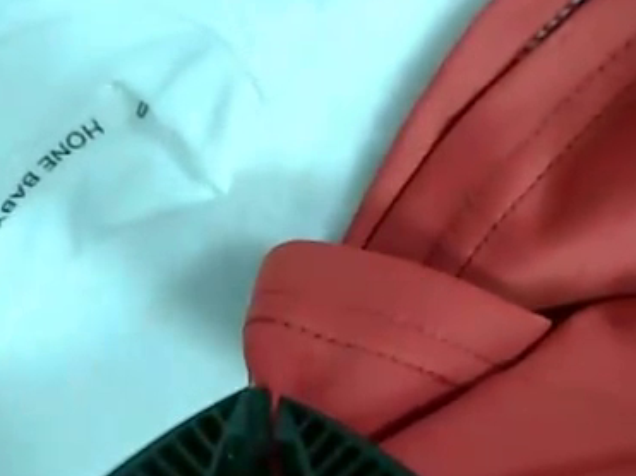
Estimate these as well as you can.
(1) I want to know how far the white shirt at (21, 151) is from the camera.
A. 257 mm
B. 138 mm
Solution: B.
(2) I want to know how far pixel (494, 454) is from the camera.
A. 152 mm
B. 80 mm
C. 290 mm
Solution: A.
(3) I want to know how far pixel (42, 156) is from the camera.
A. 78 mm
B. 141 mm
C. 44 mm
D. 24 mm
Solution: B.
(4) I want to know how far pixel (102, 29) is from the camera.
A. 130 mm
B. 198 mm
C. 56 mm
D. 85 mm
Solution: A.
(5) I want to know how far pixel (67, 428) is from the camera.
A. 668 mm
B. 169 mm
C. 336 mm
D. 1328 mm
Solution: B.
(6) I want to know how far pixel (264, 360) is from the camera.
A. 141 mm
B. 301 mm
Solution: A.
